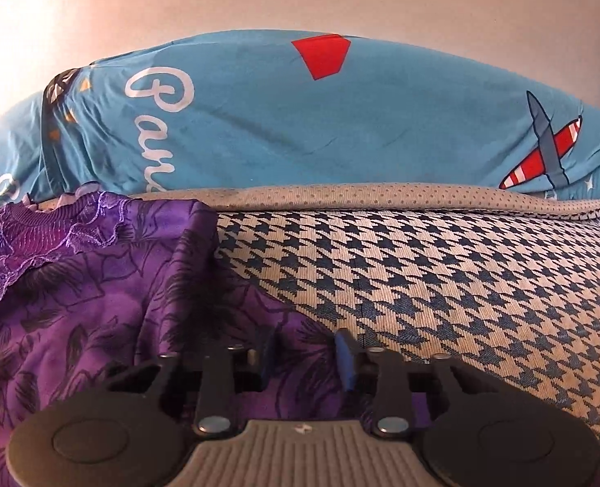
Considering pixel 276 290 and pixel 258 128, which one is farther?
pixel 258 128

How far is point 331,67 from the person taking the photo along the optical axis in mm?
271

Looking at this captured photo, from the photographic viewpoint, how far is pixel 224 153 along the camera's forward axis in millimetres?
296

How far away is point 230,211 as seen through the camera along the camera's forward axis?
283 mm

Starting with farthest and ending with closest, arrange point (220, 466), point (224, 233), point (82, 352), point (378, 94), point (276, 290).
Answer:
point (378, 94) → point (224, 233) → point (276, 290) → point (82, 352) → point (220, 466)

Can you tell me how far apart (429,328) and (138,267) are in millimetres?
196

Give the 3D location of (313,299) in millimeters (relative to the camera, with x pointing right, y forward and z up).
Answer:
(8, 190, -35)

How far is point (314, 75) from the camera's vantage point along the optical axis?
27.3 cm

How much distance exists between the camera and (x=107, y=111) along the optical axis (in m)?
0.272

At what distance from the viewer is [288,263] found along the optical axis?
21.7 cm

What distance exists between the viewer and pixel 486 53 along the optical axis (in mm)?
312

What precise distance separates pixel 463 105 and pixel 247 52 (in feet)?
0.777

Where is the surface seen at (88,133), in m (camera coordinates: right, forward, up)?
(-0.246, 0.277, 0.133)

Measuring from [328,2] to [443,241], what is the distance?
31.9 centimetres

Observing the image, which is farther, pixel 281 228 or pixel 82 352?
pixel 281 228

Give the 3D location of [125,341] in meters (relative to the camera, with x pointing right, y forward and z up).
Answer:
(-0.096, 0.142, -0.052)

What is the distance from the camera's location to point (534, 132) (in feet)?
0.928

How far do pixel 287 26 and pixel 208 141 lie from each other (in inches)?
7.31

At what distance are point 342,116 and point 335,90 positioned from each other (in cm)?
2.8

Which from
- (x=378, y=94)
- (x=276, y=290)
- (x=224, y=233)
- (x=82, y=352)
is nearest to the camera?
(x=82, y=352)

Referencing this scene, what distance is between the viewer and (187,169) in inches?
11.86

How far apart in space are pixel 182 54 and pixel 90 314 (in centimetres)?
26.9

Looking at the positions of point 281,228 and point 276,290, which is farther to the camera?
point 281,228
